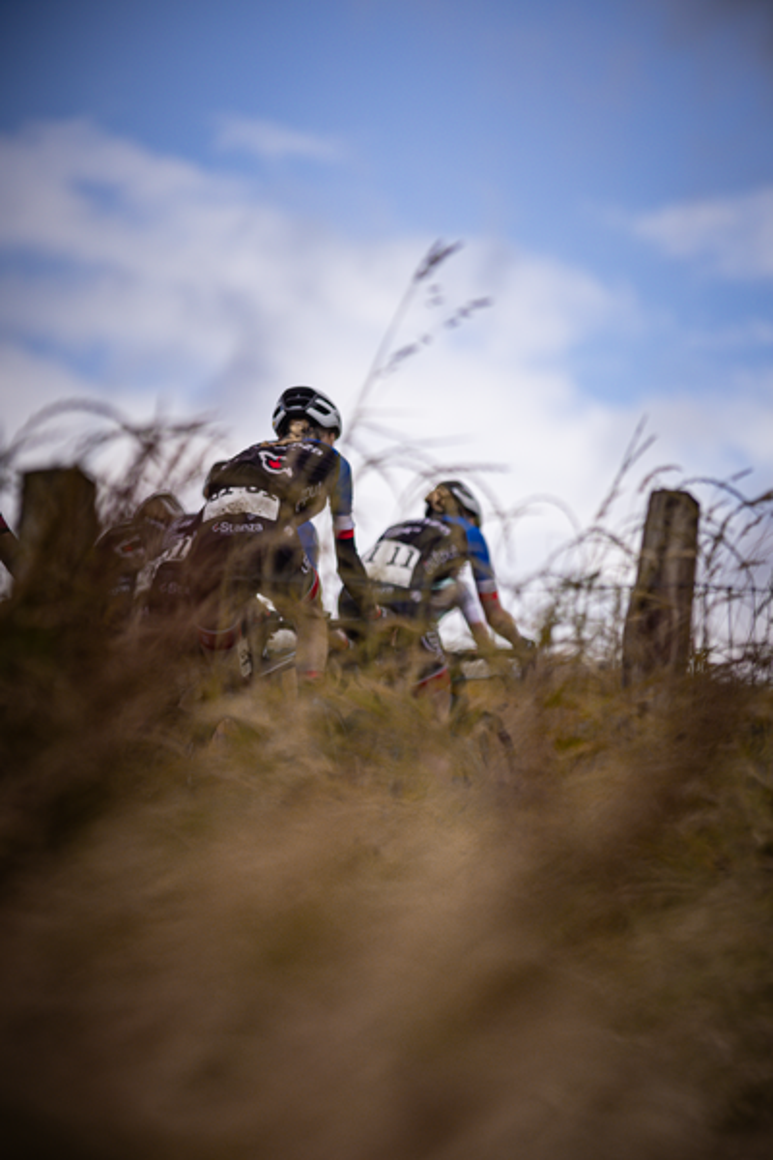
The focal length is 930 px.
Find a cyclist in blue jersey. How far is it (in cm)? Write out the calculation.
Location: (271, 530)
Edges: (232, 646), (306, 387)
Span in the image = √((306 - 232)² + (646 - 387)²) = 269 px
Physical span ≈ 65.6 cm
Depth = focal length × physical span / span in the image = 930 × 65.6 / 269 = 226.8 cm
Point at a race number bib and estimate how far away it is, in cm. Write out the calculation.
Location: (242, 503)
Edges: (205, 505), (277, 503)
Span in the image = √((277 - 205)² + (505 - 503)²) = 72 px
Physical span ≈ 17.9 cm
Depth = focal length × physical span / span in the image = 930 × 17.9 / 72 = 231.2 cm
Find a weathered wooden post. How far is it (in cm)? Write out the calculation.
Location: (663, 590)
Edges: (650, 675), (677, 492)
Span in the image = √((677 - 650)² + (675 - 492)²) = 185 px
Physical span ≈ 57.5 cm
Depth = focal length × physical span / span in the image = 930 × 57.5 / 185 = 289.1 cm
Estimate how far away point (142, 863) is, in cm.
163.6
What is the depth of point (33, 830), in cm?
159.7
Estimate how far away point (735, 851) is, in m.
2.15
